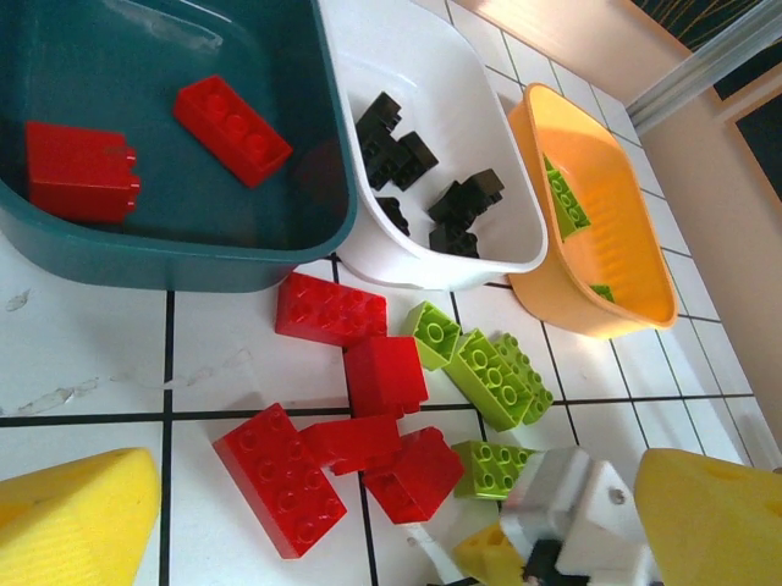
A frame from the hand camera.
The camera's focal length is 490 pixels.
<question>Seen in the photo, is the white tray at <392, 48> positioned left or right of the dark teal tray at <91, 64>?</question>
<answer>right</answer>
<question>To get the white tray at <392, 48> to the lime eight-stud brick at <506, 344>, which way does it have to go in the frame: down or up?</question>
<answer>down</answer>
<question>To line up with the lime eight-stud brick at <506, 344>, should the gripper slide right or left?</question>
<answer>right</answer>
